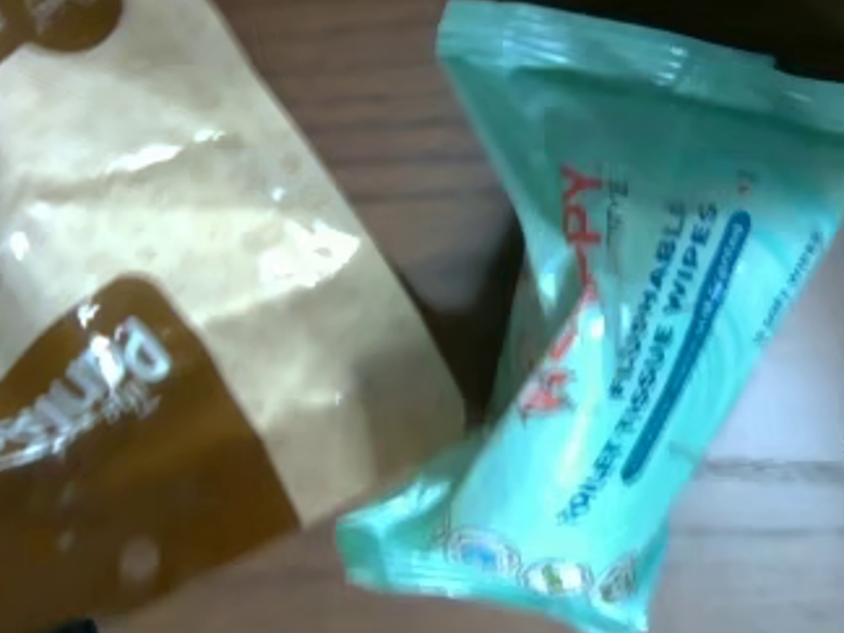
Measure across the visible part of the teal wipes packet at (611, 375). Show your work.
Actual size ≈ 11.3 cm
Edge pixels: (557, 615), (688, 39)
Apparent size = √((688 − 557)² + (615 − 39)²) = 591 px
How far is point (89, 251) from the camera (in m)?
0.173
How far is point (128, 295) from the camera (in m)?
0.177
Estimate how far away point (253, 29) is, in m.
0.159
